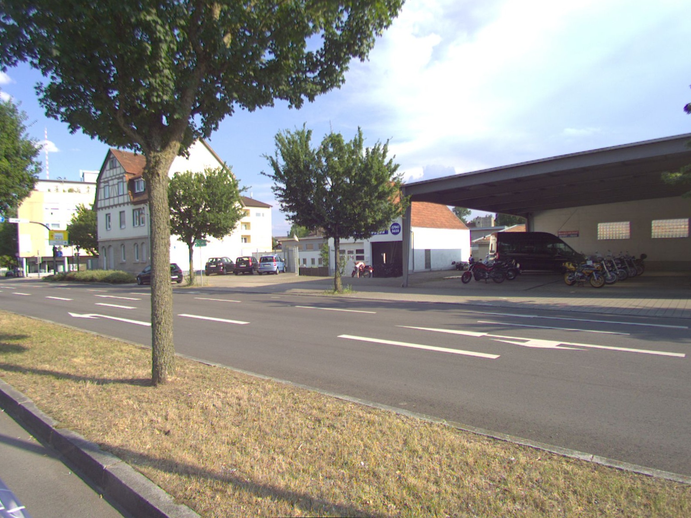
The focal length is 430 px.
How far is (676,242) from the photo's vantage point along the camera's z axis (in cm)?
3027

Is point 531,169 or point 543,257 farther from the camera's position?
point 543,257

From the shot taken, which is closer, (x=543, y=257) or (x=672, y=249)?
(x=543, y=257)

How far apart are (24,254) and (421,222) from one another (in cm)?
6157

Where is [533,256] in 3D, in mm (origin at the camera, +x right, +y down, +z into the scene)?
(11639, -174, 27454)

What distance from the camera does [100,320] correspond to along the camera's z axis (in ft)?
37.1

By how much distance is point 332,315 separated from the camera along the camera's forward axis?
12.0 metres

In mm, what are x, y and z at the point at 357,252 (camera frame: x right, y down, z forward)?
(1099, -587, 39727)

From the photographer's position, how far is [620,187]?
2247 centimetres

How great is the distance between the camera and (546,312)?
1193 centimetres

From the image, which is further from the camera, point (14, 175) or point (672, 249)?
point (672, 249)

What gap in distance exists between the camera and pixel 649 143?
15.6 metres

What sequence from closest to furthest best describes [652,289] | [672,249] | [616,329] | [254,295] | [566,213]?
[616,329] → [652,289] → [254,295] → [672,249] → [566,213]

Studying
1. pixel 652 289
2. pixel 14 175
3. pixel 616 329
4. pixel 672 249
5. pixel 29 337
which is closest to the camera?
pixel 29 337

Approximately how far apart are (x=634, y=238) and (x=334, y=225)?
81.1 ft

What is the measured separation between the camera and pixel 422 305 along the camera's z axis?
46.7ft

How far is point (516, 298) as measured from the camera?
612 inches

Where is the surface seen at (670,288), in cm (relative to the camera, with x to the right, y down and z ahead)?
(1231, 109, 1707)

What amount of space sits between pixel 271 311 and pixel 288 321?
2676mm

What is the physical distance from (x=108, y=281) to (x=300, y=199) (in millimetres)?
21370

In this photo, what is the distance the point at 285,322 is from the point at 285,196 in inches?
413

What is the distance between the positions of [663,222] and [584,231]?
4.78 meters

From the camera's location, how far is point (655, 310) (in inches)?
470
